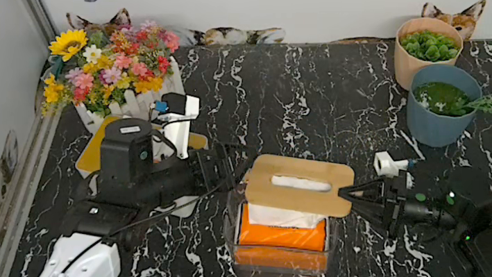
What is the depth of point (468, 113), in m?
0.971
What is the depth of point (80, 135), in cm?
108.7
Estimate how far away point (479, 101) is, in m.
0.965
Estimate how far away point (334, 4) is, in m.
1.216
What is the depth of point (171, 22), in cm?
120.5
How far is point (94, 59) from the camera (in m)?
0.965
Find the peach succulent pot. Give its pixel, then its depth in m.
(418, 42), 1.069 m
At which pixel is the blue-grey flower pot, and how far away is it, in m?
(438, 110), 1.031 m
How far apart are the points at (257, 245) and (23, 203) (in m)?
0.488
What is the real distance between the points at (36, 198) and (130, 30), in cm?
36.9
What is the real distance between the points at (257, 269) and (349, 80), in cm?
47.9
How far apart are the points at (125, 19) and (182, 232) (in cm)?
54.1
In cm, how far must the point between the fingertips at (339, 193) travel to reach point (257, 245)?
16.3
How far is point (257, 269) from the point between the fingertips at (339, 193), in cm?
20.8
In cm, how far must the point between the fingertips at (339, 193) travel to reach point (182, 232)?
31.0
